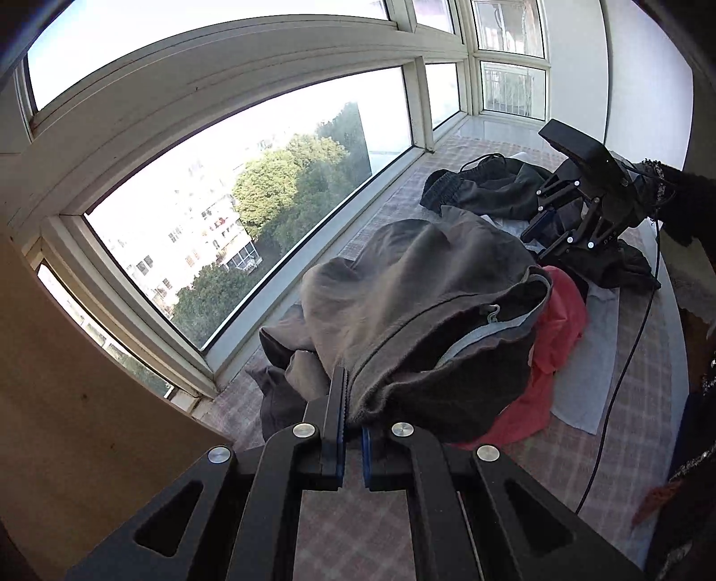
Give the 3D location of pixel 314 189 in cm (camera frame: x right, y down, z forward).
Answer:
(-8.2, -23.1, 51.4)

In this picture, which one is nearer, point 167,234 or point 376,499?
point 376,499

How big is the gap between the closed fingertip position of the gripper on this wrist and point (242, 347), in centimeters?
33.2

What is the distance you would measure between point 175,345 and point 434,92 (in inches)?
47.62

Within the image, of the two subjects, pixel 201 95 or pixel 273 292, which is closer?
pixel 201 95

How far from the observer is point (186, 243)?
0.33 meters

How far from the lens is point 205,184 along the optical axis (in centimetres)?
32.2

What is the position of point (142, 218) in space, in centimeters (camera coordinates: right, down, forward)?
(-26.8, -10.9, 25.9)

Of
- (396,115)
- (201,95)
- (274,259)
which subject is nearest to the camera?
(201,95)

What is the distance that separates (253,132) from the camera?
0.35 m

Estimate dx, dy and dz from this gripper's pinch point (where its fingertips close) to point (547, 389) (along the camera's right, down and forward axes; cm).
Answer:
(23.0, 6.7, 13.0)

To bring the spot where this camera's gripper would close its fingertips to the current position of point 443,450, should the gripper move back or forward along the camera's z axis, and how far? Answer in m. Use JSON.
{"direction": "back", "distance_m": 0.065}

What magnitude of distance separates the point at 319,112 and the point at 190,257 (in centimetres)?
36.4

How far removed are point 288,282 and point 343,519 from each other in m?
0.37

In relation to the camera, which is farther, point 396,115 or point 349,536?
point 396,115

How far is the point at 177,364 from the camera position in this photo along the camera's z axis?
0.30 meters

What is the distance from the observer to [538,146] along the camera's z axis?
2.512ft

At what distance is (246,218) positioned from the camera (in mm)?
406

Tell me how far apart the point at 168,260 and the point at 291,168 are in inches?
10.63

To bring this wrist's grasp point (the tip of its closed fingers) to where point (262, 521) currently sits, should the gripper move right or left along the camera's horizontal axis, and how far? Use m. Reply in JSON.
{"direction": "left", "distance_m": 0.018}

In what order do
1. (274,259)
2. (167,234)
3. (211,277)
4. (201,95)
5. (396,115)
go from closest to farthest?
(201,95)
(167,234)
(211,277)
(274,259)
(396,115)

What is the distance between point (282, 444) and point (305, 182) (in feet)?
1.67

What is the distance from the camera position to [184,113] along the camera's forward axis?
0.686 feet

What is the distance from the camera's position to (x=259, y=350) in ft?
1.31

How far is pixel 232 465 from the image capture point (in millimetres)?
58

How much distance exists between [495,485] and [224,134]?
17.71 inches

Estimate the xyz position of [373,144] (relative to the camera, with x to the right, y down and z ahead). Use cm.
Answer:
(4.7, -41.2, 62.4)
